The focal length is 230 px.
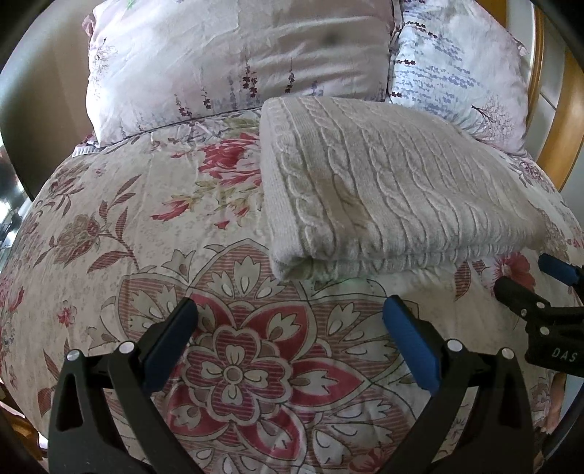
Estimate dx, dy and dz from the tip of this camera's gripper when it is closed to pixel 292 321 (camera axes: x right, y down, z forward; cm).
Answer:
(0.2, 0.7, -2.3)

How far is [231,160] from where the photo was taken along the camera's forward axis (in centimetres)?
20.2

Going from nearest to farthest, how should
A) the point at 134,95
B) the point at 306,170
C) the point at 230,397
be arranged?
the point at 230,397
the point at 306,170
the point at 134,95

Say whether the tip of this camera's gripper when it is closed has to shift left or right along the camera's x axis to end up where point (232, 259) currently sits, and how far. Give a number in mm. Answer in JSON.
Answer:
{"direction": "left", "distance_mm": 35}

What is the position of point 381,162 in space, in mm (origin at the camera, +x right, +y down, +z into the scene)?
(59, -49, 131)

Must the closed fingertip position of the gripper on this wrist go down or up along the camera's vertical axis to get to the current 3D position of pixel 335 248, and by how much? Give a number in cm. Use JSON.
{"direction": "up", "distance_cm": 3.0}

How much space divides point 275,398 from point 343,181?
0.398 ft

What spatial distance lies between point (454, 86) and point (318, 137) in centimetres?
33.0

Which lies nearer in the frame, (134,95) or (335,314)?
(335,314)

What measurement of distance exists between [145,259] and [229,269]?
0.066m

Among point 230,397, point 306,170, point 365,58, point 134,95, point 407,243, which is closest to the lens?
point 230,397

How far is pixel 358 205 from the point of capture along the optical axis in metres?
0.119

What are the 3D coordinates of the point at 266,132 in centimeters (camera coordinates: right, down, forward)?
(-1.8, -8.3, 16.2)

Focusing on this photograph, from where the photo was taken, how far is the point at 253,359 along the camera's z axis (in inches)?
3.76

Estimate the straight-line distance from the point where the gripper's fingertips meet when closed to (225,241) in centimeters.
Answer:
5.4

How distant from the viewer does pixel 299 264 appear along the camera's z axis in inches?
4.14

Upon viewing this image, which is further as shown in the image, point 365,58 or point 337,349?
point 365,58

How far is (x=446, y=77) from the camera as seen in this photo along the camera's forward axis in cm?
22.6

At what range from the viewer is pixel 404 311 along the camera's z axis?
0.289 feet

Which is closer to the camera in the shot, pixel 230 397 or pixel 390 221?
pixel 230 397

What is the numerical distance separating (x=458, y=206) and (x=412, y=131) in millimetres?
78

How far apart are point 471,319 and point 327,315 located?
0.310 ft

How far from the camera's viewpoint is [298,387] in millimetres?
87

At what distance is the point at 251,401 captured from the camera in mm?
82

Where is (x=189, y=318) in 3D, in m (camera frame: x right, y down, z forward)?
(-0.050, 0.040, 0.097)

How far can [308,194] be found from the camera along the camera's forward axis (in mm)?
113

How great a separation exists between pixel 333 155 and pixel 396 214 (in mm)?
52
